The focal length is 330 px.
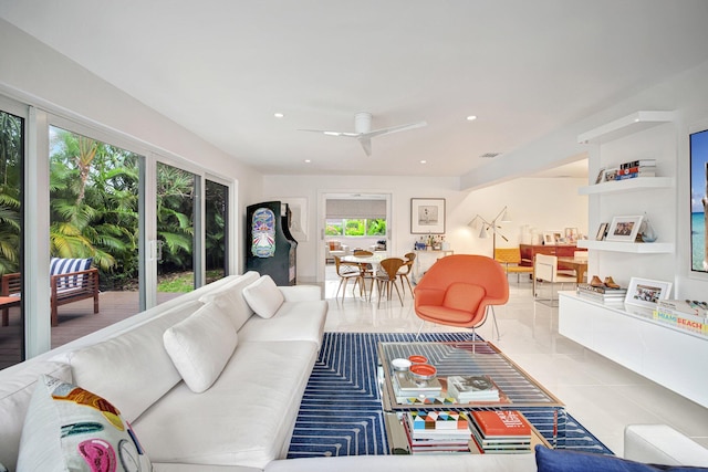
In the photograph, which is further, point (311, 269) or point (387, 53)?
point (311, 269)

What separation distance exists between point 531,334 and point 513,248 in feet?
13.4

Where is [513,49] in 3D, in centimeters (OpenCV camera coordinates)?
(104, -122, 212)

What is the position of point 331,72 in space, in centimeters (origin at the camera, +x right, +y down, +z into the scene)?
(-17, -123, 246)

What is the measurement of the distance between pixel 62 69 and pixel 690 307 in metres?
4.46

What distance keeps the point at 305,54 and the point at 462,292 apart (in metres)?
2.72

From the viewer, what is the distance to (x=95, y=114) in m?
2.46

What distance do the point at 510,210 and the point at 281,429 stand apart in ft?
24.4

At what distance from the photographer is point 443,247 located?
7.19 m

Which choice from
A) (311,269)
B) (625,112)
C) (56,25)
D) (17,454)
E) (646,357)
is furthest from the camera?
(311,269)

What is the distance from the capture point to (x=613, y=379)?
2682 mm

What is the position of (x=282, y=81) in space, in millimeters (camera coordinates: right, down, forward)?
(-571, -1239, 2615)

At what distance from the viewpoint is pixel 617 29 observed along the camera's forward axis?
192 centimetres

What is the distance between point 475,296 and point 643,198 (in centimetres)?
168

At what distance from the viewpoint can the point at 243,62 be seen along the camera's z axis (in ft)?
7.61

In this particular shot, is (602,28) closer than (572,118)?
Yes

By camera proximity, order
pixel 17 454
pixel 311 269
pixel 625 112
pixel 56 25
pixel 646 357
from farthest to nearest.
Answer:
1. pixel 311 269
2. pixel 625 112
3. pixel 646 357
4. pixel 56 25
5. pixel 17 454

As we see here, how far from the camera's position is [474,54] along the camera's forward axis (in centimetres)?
220

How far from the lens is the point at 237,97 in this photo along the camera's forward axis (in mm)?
2953

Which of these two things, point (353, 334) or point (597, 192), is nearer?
point (597, 192)

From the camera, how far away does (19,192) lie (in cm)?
200

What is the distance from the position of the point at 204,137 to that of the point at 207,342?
3246 millimetres

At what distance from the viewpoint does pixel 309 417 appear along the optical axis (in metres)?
2.12
